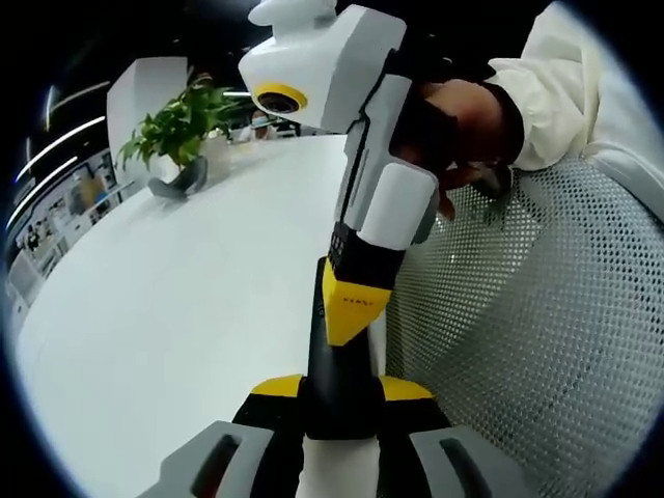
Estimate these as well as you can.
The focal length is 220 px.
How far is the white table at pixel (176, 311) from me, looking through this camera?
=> 16.3 cm
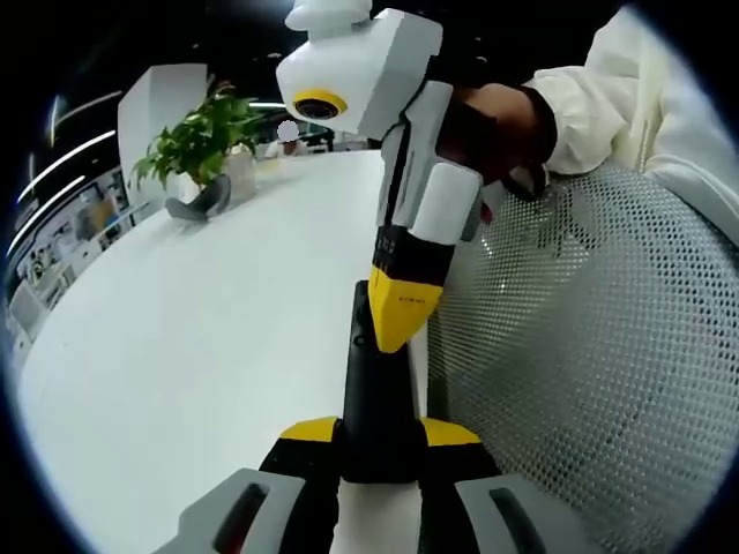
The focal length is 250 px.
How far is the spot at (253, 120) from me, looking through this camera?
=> 46.1 cm
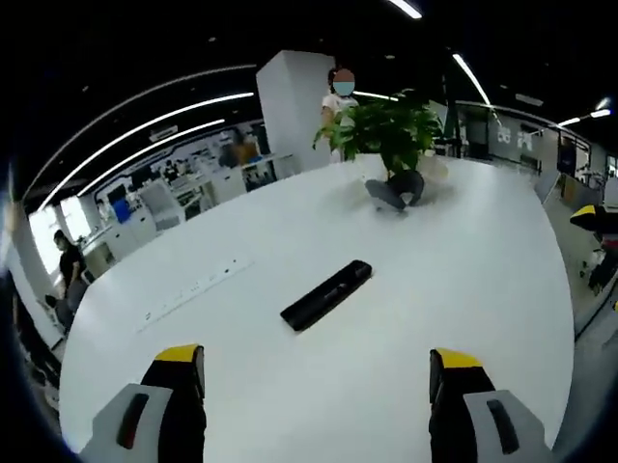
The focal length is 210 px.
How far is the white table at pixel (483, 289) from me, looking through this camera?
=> 22.6 cm
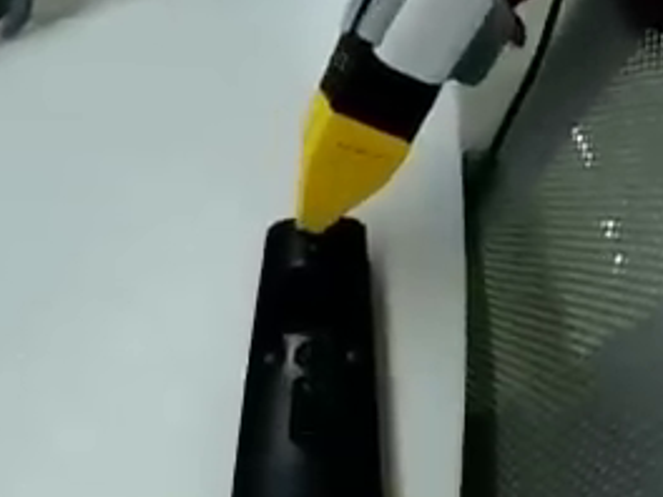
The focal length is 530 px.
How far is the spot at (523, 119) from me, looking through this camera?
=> 23.8 cm
